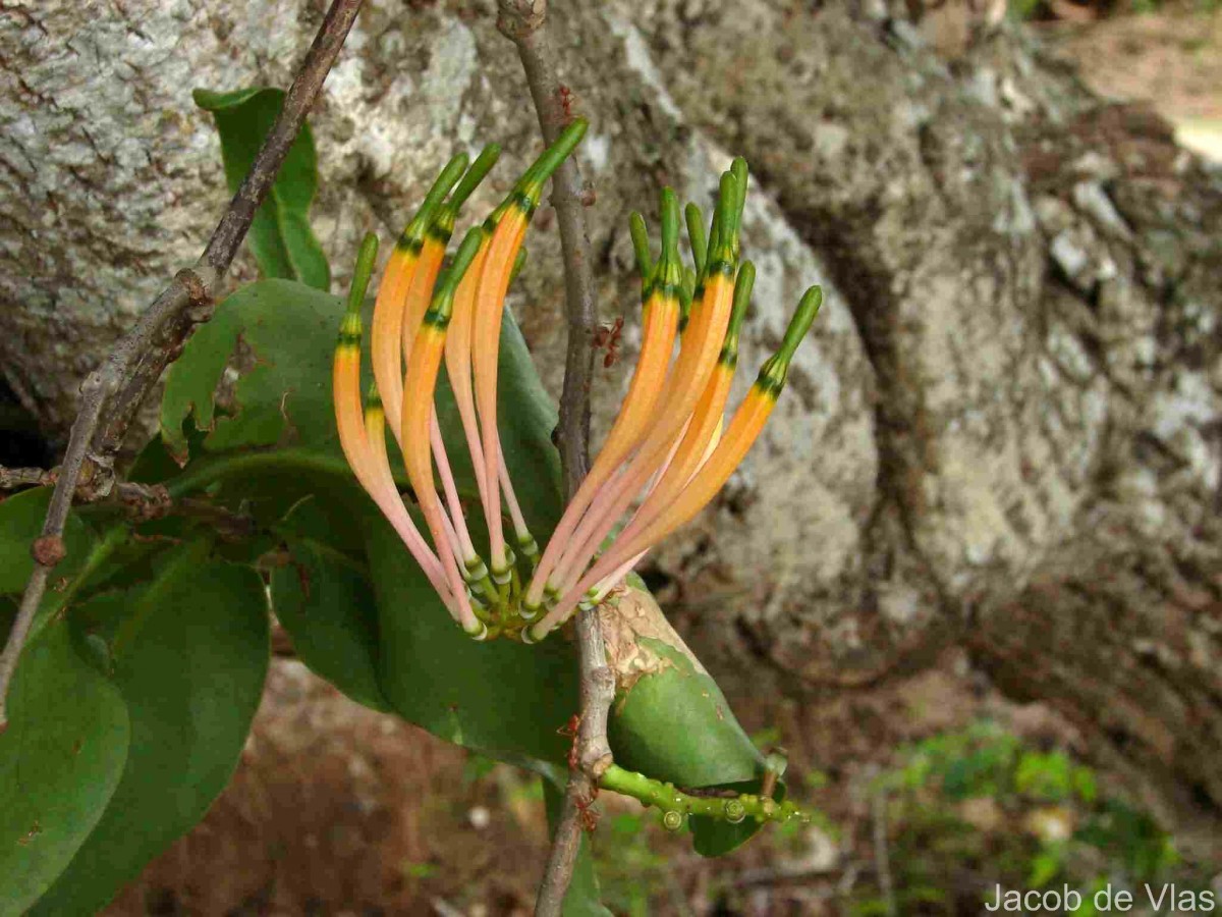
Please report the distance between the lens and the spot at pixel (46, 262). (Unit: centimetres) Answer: I'd estimate 26.7 centimetres.
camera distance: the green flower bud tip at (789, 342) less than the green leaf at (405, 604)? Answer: Yep.
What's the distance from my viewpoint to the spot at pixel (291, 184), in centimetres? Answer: Somewhere near 25.6 centimetres.
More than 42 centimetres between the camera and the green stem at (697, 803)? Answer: Nope.
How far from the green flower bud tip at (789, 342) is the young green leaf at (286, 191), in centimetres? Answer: Just about 8.5 centimetres.
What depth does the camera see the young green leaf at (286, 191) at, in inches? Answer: About 10.1 inches from the camera.
